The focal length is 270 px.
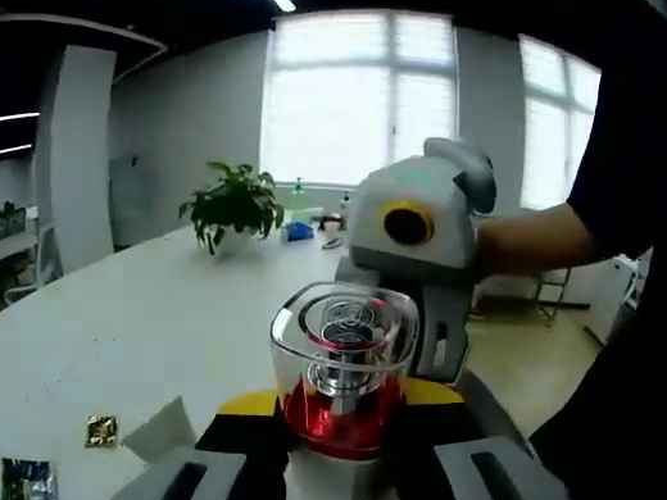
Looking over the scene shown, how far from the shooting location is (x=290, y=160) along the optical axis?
240.2 centimetres

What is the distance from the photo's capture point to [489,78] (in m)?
1.77

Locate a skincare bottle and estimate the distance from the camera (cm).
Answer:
(341,362), 7.3 cm

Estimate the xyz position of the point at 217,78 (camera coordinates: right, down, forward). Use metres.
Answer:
(-1.223, -1.822, 2.276)

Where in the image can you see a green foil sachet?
[27,487]

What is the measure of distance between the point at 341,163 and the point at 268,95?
100.1cm

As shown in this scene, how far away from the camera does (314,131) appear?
89.98 inches

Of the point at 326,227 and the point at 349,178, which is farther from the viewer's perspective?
the point at 349,178

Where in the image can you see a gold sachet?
[101,431]

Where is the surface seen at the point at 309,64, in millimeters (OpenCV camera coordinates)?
(-221, -1730, 2108)

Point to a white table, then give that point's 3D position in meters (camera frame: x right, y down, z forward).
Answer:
[149,323], at (-0.437, 0.171, 0.521)

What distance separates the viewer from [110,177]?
110.38 inches

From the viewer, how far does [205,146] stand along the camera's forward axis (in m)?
2.48

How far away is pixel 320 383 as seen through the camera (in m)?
0.07

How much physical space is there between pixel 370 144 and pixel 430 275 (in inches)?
90.28

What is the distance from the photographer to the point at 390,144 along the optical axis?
2.19 m

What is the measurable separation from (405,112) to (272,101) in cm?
123.4

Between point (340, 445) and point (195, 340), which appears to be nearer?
point (340, 445)

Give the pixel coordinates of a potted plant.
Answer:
(232,204)

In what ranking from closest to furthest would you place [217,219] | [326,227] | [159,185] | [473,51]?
1. [217,219]
2. [326,227]
3. [473,51]
4. [159,185]

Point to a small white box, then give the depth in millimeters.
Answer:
[155, 432], 125 millimeters

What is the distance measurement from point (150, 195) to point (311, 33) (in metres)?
2.57

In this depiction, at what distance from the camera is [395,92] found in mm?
2047
